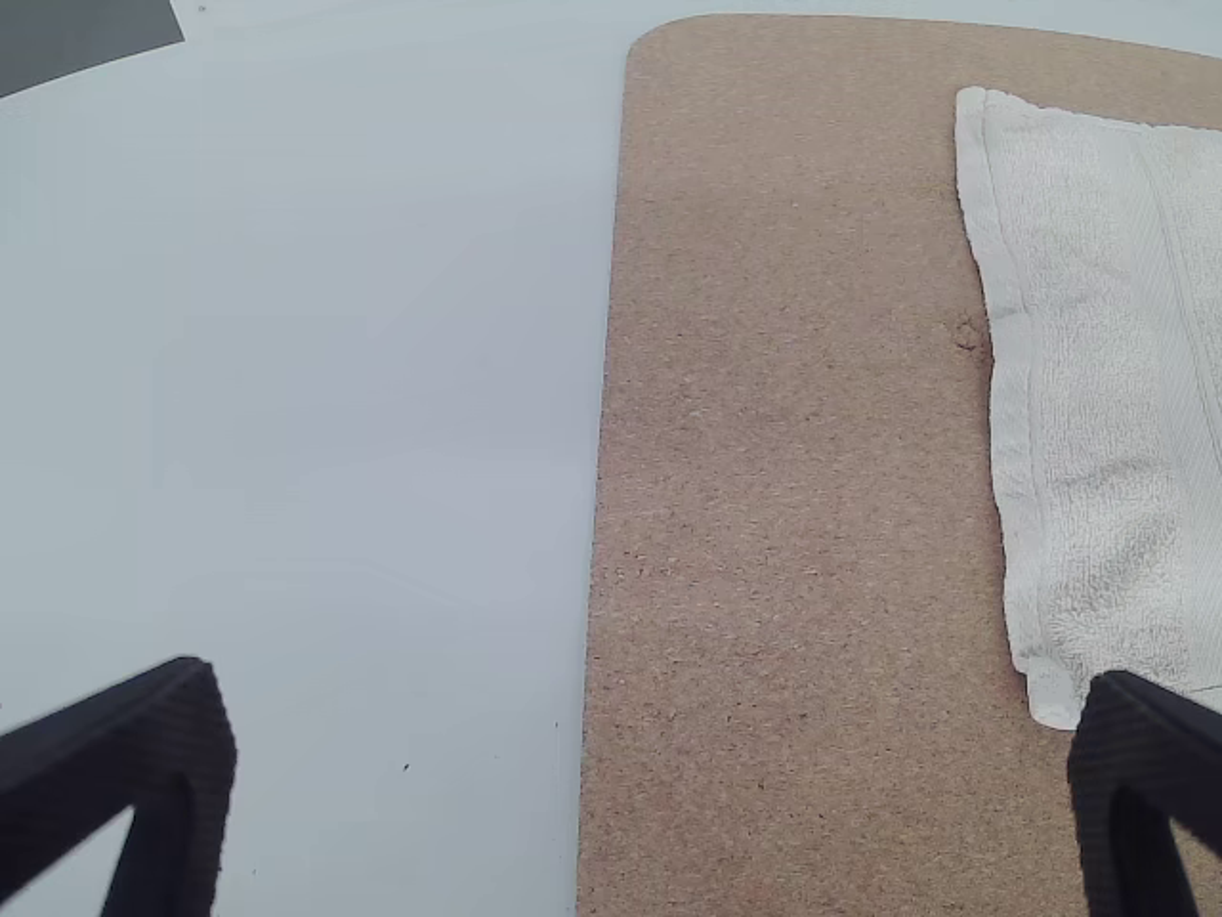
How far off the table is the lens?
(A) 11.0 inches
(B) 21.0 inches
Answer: (A) 11.0 inches
